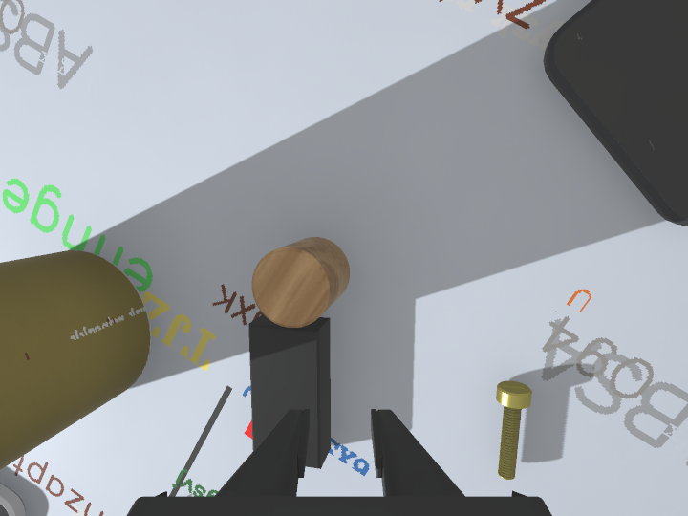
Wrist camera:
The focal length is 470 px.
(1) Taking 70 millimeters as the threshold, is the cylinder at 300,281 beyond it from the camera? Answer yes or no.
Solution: Yes.
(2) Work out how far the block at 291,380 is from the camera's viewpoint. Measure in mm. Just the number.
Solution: 169
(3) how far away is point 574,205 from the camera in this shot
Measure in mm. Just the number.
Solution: 153
